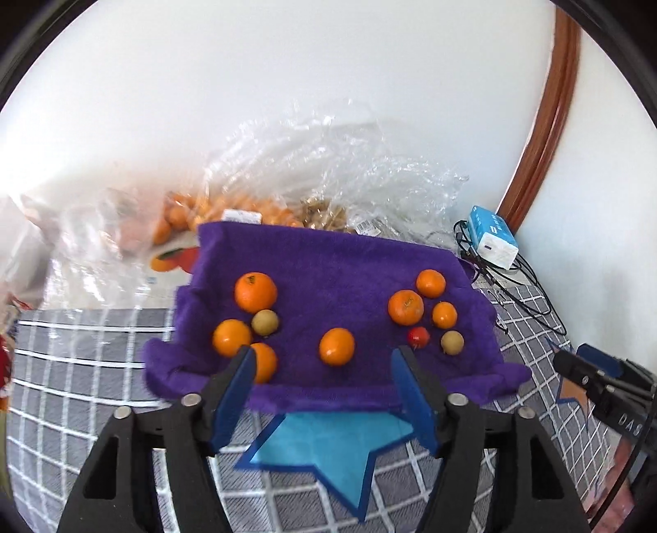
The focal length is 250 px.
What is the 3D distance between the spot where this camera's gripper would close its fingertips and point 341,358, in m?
0.093

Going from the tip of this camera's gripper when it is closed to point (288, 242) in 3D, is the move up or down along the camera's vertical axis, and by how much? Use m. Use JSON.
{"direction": "up", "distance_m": 0.087}

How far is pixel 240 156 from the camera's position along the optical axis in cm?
31.2

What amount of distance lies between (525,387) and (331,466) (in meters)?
0.265

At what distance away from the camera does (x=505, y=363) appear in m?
0.213

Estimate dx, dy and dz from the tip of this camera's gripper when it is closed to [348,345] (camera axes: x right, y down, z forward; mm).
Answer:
(22, 20, 91)

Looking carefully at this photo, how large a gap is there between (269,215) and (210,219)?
0.084 meters

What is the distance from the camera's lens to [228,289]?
0.849 ft

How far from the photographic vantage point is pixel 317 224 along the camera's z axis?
34.8cm

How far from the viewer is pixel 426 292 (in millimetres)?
304

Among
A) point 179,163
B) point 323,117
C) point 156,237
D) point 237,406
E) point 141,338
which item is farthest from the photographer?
point 179,163

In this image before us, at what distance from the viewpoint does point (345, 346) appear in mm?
219

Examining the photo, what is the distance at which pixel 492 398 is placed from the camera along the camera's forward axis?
216 millimetres

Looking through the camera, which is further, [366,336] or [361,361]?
[366,336]

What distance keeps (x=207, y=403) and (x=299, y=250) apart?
0.849ft

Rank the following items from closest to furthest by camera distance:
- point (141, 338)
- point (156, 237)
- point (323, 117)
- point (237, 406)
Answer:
point (237, 406)
point (141, 338)
point (323, 117)
point (156, 237)

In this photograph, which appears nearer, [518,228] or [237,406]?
[237,406]

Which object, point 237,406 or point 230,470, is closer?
point 237,406

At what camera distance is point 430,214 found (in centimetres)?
41.4

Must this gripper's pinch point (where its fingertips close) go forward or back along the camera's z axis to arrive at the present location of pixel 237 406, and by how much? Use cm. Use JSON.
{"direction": "back", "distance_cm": 5.0}

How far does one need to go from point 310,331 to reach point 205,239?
16.6 centimetres

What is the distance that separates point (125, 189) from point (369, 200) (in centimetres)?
38.0

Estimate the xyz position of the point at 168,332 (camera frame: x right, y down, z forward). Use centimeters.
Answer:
(-15.4, 4.8, 21.2)

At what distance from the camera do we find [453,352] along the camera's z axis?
24.7cm

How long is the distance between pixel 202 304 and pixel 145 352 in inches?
2.87

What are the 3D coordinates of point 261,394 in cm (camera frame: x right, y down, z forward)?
(-4.7, 8.1, 17.0)

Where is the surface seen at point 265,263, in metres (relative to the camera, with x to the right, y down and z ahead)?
(-0.071, -0.025, 0.298)
